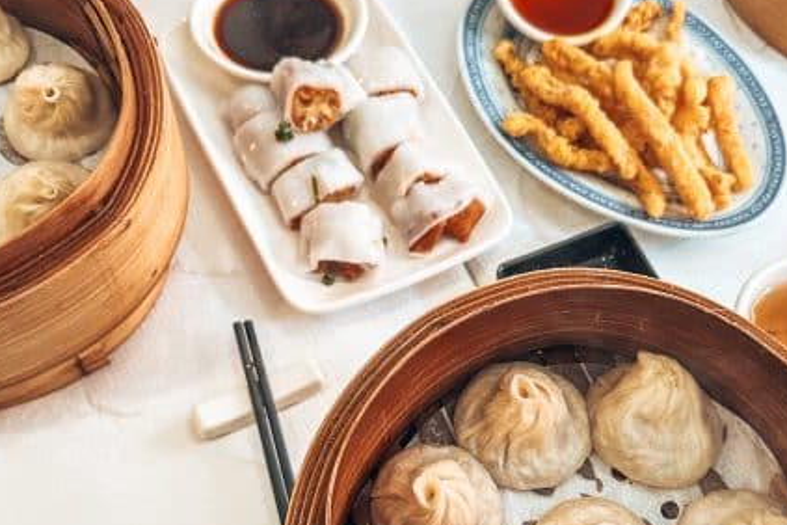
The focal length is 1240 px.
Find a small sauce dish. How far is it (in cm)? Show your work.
Location: (278, 15)
Endpoints: (190, 26), (365, 4)
Apparent size = sqrt((365 - 190)**2 + (26 - 4)**2) = 176 px
True size ~ 8.7 cm
Depth = focal length * true size / apparent size = 1240 * 8.7 / 176 = 61.3 cm
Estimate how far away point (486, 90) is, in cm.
59.9
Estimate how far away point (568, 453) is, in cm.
48.5
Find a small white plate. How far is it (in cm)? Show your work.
Location: (261, 209)
Endpoints: (168, 75), (477, 254)
Apparent size = sqrt((477 - 168)**2 + (254 - 75)**2) = 357 px
True size ~ 16.1 cm
Depth = focal length * true size / apparent size = 1240 * 16.1 / 357 = 55.9 cm
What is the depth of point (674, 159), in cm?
57.0
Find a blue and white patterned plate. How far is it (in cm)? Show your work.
Location: (609, 192)
Endpoints: (460, 66), (784, 177)
Apparent size = sqrt((784 - 460)**2 + (177 - 66)**2) = 342 px
True size ~ 16.6 cm
Depth = focal length * true size / apparent size = 1240 * 16.6 / 342 = 60.2 cm
